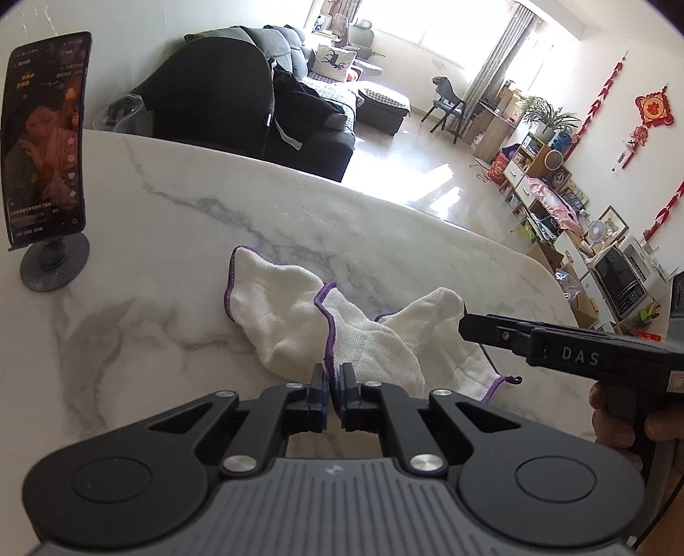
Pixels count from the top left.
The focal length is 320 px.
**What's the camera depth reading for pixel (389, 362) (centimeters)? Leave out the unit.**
18.0

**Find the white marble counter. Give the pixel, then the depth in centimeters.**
(179, 239), 28.7 cm

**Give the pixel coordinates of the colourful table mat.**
Not visible

